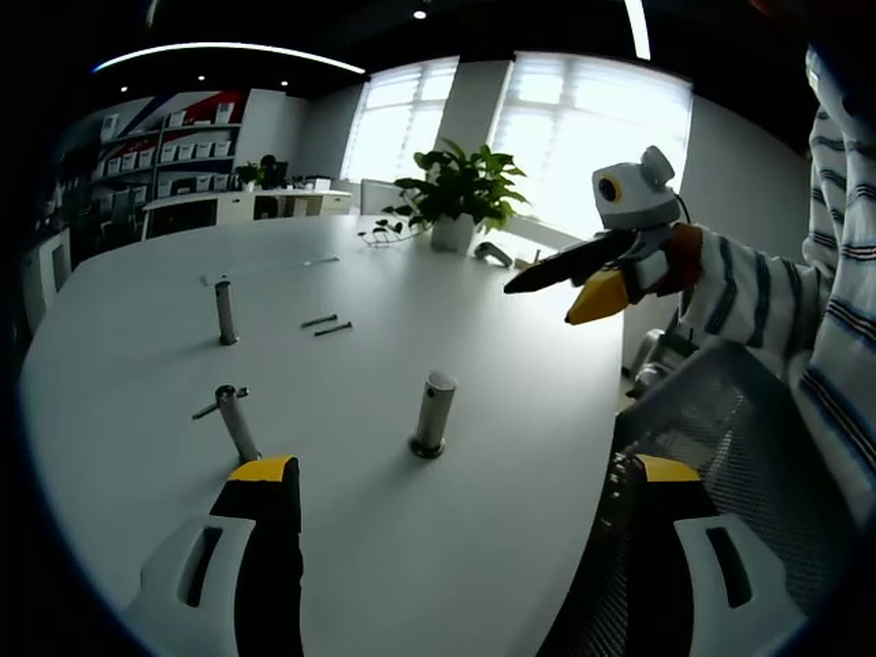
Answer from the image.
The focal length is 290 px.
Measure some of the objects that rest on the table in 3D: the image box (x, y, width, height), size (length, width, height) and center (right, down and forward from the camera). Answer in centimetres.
1. metal cylindrical pin: [409, 371, 48, 88]; [2.3, 1.5, 6.6]; [-0.4, 6.4, 19.2] cm

